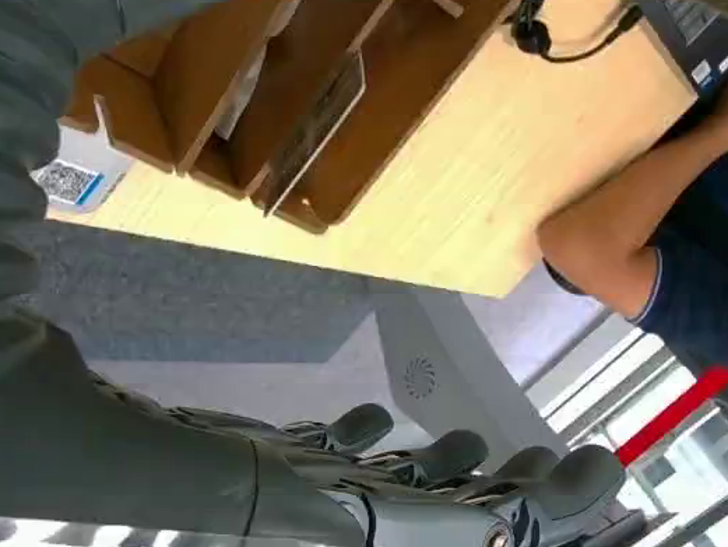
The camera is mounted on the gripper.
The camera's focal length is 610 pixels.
sensor-to-spot at pixel (555, 382) distance	3.3 m
sensor-to-spot at pixel (106, 360) distance	1.7 m
sensor-to-spot at pixel (389, 62) distance	0.2 m
